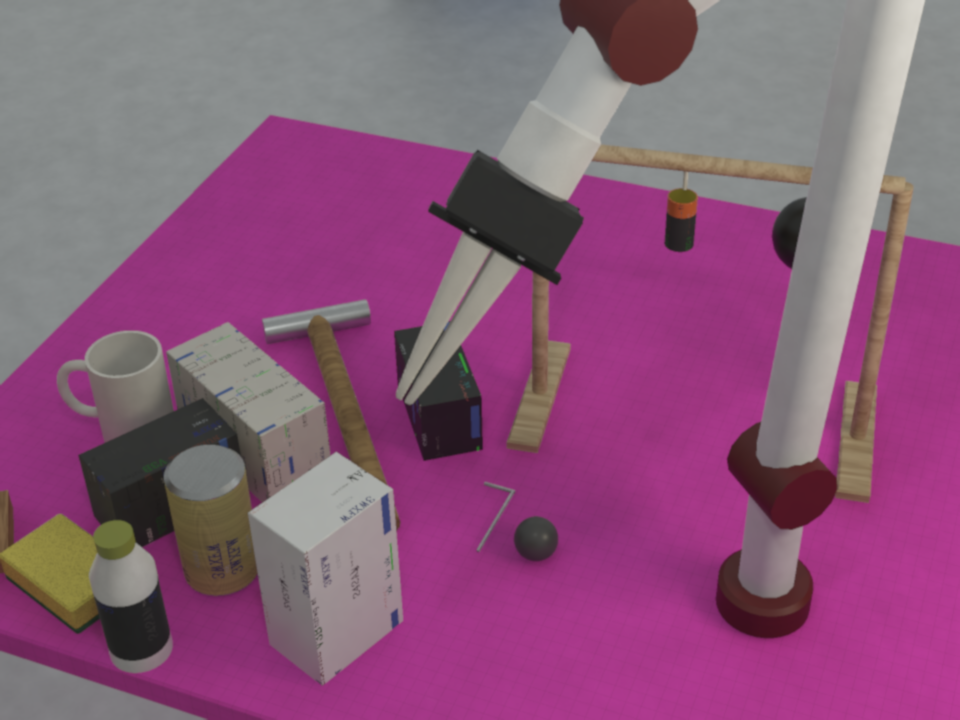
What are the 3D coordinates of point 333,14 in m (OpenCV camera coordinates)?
(-0.400, -0.943, 4.066)

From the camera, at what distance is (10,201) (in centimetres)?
336.3

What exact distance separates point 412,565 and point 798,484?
14.11 inches

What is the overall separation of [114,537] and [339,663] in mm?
208

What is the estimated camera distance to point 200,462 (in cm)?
122.9

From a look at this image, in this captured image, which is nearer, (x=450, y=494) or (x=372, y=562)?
(x=372, y=562)

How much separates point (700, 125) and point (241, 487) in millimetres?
2540

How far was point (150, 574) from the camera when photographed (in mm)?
1169

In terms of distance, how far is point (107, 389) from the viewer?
1.37 metres

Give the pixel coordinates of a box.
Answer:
(442, 403)

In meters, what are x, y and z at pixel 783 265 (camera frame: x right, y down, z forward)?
(0.334, -0.104, 1.639)

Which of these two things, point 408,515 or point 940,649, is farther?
point 408,515

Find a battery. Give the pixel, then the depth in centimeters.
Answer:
[680,220], 127.4 centimeters

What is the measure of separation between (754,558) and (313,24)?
3092 millimetres

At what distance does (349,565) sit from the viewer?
115.5cm

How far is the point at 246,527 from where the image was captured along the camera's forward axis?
124.8cm

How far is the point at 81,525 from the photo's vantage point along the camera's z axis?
1347 millimetres

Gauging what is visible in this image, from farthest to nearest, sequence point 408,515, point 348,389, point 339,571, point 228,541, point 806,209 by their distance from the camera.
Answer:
1. point 348,389
2. point 408,515
3. point 228,541
4. point 339,571
5. point 806,209

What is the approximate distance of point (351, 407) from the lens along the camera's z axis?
4.685ft
